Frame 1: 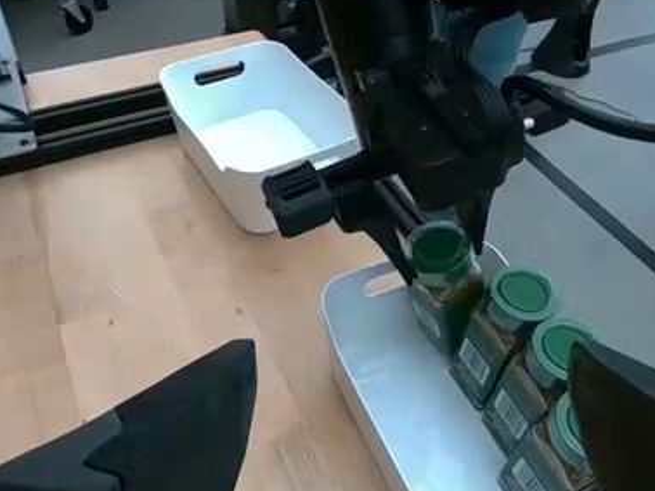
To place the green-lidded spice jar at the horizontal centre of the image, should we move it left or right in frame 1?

Left.

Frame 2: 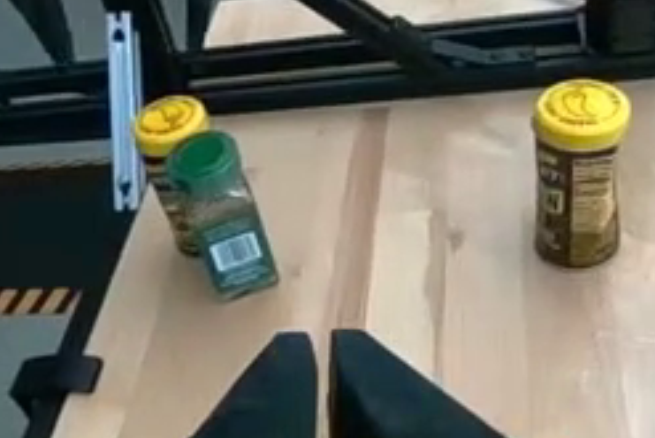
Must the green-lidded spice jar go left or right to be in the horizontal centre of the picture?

Right.

